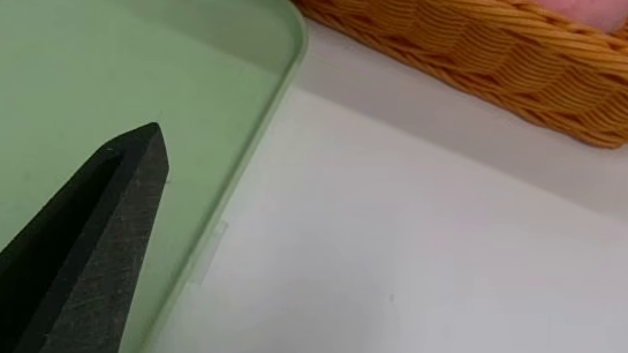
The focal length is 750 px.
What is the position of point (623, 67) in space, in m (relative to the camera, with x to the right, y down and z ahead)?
(0.130, -0.046, 0.301)

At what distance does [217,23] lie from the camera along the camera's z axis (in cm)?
37.9

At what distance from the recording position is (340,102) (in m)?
0.370

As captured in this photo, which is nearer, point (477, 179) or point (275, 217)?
point (275, 217)

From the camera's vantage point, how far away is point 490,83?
372 mm

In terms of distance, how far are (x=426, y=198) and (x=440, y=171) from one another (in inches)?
0.74

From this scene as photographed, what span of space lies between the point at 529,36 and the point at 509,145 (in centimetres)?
8.3

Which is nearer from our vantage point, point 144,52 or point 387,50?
point 144,52

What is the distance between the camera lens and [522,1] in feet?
0.995

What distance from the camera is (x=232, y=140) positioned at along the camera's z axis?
34.5 centimetres

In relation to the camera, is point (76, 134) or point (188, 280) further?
point (76, 134)

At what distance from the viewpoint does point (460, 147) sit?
0.370m

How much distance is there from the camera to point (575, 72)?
0.326m

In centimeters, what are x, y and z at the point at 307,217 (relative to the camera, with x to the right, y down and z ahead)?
(-0.2, 1.8, 33.2)

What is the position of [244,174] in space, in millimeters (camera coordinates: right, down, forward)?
(-30, -1, 339)

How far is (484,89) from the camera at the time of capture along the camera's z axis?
37.8 centimetres

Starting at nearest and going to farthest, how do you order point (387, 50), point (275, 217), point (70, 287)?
point (70, 287) < point (275, 217) < point (387, 50)

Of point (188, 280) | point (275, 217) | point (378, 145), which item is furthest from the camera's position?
point (378, 145)

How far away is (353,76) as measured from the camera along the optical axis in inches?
14.99

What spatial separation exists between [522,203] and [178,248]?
0.164 meters

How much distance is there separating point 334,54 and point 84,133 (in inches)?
5.08

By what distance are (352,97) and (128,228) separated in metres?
0.277

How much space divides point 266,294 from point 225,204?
43 mm
